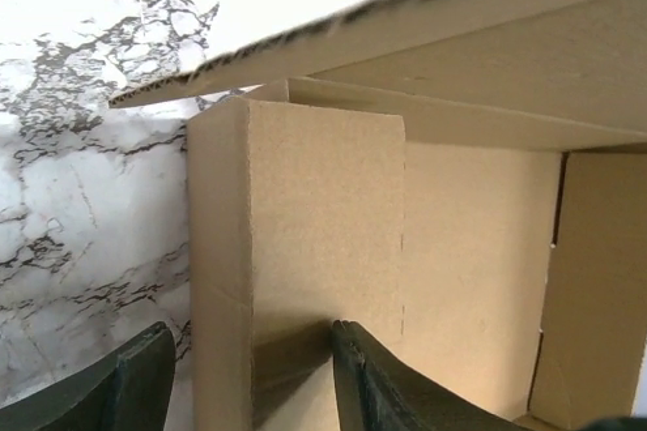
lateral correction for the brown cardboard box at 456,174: 0.103 m to the right
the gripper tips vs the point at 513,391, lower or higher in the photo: higher
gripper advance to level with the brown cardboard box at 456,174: 0.127 m
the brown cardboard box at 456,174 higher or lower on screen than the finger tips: higher
